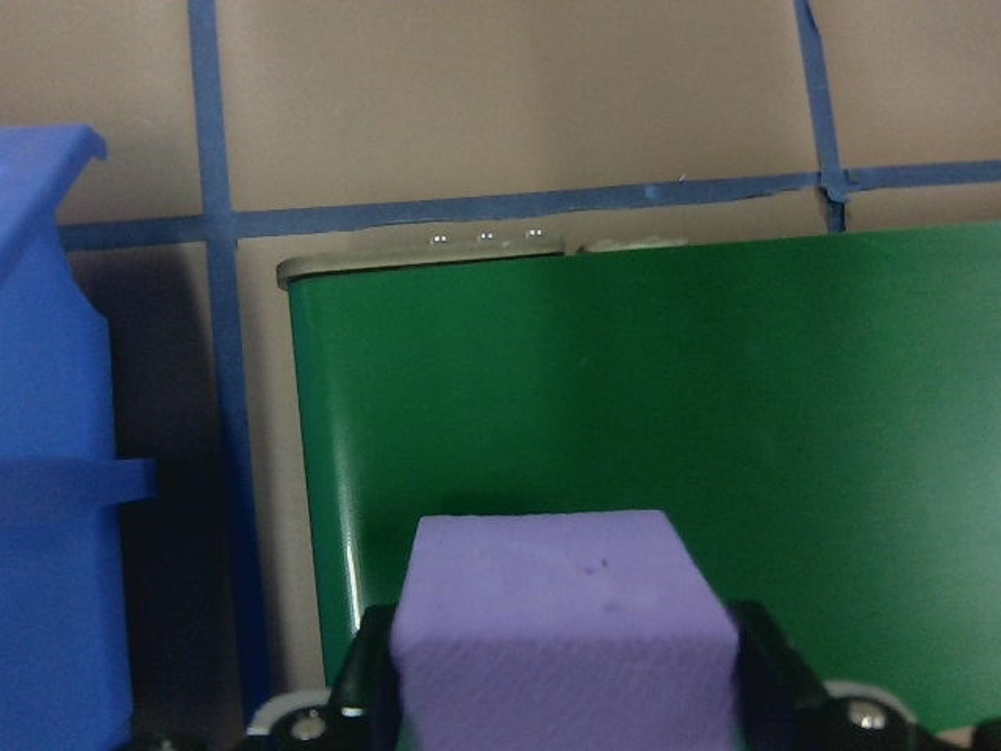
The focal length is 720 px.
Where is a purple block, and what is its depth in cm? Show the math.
Pixel: (554, 632)
Edge pixels: (393, 631), (734, 631)
Size in pixels = 734 − 393 = 341 px
Actual size ≈ 6.2 cm
Distance = focal length × actual size ÷ size in pixels = 720 × 6.2 ÷ 341 = 13.1 cm
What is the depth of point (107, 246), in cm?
26.1
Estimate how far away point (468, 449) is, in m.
0.201
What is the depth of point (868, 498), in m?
0.214
